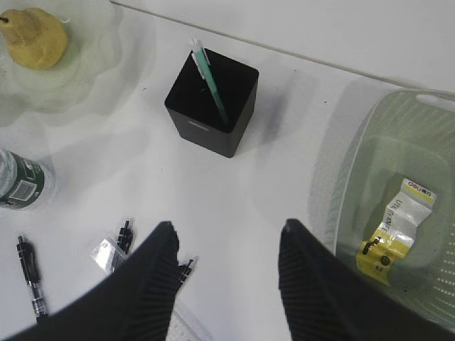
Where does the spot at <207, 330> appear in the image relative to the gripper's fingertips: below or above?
below

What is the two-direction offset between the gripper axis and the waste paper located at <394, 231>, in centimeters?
right by 18.5 cm, down by 15.6 cm

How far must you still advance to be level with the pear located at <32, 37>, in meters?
roughly 0.343 m

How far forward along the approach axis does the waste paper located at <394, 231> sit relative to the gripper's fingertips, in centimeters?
roughly 20.6 cm

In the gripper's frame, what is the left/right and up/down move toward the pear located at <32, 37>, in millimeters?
left by 221 mm, up by 30 mm

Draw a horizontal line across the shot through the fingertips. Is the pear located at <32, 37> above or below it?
above

